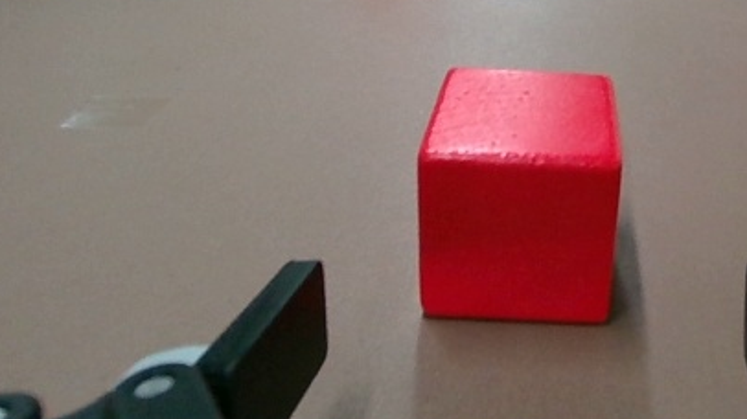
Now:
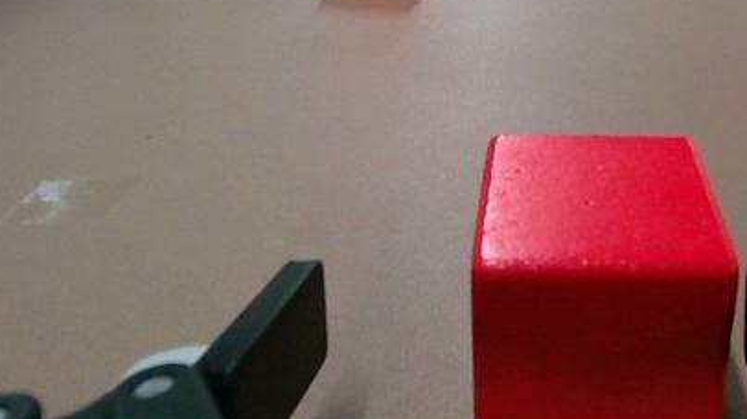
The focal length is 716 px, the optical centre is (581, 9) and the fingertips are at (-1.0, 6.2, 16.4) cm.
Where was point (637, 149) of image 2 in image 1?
[563, 82]
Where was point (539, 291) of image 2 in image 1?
[468, 176]
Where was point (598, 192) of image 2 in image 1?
[526, 109]
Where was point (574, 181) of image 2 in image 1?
[509, 101]
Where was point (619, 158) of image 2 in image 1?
[547, 88]
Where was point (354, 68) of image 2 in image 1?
[356, 22]
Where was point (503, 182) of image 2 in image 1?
[453, 100]
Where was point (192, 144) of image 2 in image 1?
[213, 75]
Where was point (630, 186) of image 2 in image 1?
[551, 107]
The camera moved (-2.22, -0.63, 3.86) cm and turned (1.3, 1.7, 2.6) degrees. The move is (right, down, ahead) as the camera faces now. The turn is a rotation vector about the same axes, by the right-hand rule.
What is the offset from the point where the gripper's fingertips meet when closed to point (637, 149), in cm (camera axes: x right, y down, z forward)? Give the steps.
In image 1: (563, 82)
Lens distortion: small
Without the rotation = (563, 82) rotated by (-1.3, -1.7, -2.6) degrees = (545, 100)
Disparity in x = 545 - 637 = -92 px
Pixels from centre = 545 - 581 = -36 px
Depth = (focal length * move right - pixels from centre * move ahead) / disparity = (716 * (-2.22) - (-36) * 3.86) / (-92) = (-1589.52 - (-138.96)) / (-92) = -1450.56 / (-92) = 15.8 cm
Right of the camera = (x - centre x) * depth / focal length = (637 - 581) * 15.8 / 716 = 1.2 cm
Down from the camera = (y - centre y) * depth / focal length = (149 - 9) * 15.8 / 716 = 3.1 cm
Offset = (right, down, depth) - fingertips = (1.2, 3.1, 15.8) - (-1.0, 6.2, 16.4) = (2.2, -3.1, -0.6) cm
Is that point where the fingertips would close? no
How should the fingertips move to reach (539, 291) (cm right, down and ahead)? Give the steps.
In image 1: (468, 176)
Lens distortion: small
Without the rotation = (468, 176) rotated by (-1.3, -1.7, -2.6) degrees = (454, 200)
Disparity in y = 200 - 291 = -91 px
Pixels from centre = 200 - 9 = 191 px
Depth = (focal length * move down - pixels from centre * move ahead) / disparity = (716 * (-0.63) - 191 * 3.86) / (-91) = (-451.08 - 737.26) / (-91) = -1188.34 / (-91) = 13.1 cm
Right of the camera = (x - centre x) * depth / focal length = (539 - 581) * 13.1 / 716 = -0.8 cm
Down from the camera = (y - centre y) * depth / focal length = (291 - 9) * 13.1 / 716 = 5.2 cm
Offset = (right, down, depth) - fingertips = (-0.8, 5.2, 13.1) - (-1.0, 6.2, 16.4) = (0.2, -1.0, -3.3) cm
Is that point where the fingertips would close? maybe
